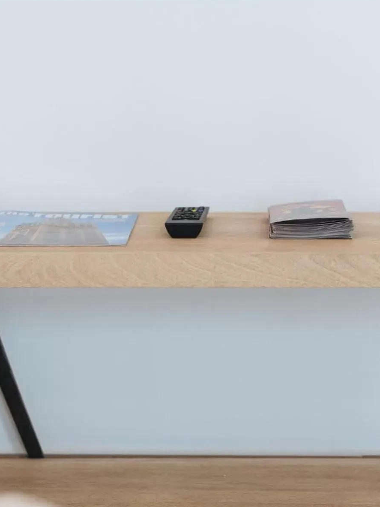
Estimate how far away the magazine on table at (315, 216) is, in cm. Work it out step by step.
Edges: (268, 221), (351, 218)
True size across the line of sight ~ 14.2 cm
Size in pixels = sqrt((351 - 268)**2 + (221 - 218)**2) = 83 px
Focal length ~ 730 px
Depth = focal length * true size / size in pixels = 730 * 14.2 / 83 = 124.9 cm
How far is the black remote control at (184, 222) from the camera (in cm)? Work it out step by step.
Edges: (165, 222), (205, 222)
True size across the line of sight ~ 6.8 cm
Size in pixels = 205 - 165 = 40 px
Depth = focal length * true size / size in pixels = 730 * 6.8 / 40 = 124.1 cm
